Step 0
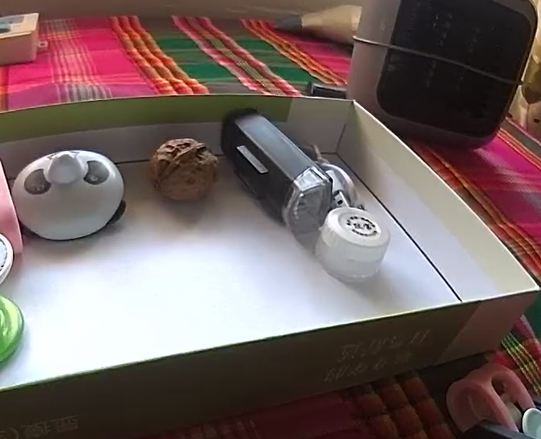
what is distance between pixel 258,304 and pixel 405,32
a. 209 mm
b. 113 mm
a.
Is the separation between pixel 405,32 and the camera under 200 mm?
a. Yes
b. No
b.
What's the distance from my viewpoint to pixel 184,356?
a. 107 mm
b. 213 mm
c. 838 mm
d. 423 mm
a.
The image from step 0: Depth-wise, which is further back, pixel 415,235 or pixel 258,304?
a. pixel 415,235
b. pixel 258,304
a.
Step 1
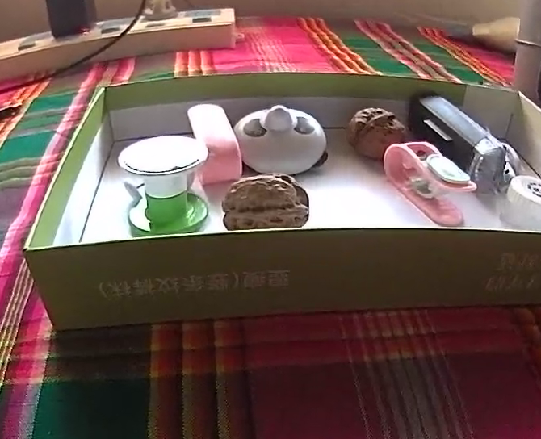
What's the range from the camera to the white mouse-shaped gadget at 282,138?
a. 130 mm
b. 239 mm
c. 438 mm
b.
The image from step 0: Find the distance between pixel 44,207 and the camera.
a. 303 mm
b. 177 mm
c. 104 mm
b.
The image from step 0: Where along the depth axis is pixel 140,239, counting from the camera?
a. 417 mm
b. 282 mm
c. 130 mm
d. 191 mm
d.
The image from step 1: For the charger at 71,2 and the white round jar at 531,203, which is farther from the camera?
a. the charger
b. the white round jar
a.
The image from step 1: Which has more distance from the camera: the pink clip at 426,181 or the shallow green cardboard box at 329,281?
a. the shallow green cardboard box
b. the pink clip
b.
